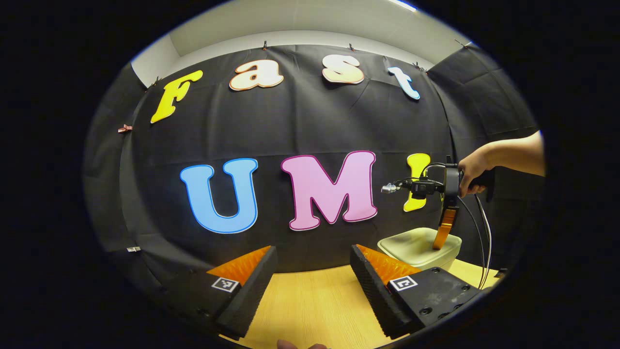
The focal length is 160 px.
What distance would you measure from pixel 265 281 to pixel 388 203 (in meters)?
0.57

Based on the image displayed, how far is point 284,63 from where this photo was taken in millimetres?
541

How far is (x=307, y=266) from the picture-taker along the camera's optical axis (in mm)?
590

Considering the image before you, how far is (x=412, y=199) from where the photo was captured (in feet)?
1.84

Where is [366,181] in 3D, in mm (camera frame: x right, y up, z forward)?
(206, -14, 538)

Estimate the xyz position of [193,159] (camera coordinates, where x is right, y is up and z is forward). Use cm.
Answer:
(-43.0, 7.8, 45.3)

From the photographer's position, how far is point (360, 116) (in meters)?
0.56

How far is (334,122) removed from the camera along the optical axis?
535 millimetres

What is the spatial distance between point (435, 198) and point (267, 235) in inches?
32.03

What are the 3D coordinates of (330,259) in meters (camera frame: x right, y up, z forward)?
(0.091, -0.408, 0.591)

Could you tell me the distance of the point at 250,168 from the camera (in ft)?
1.59

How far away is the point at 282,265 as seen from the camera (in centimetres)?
57.9

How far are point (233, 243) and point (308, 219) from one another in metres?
0.32

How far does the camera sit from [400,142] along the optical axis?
1.833ft

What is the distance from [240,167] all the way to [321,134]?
30.7cm

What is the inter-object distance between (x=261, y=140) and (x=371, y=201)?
1.552ft

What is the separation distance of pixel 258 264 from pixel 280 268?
0.63 metres

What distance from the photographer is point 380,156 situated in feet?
1.79
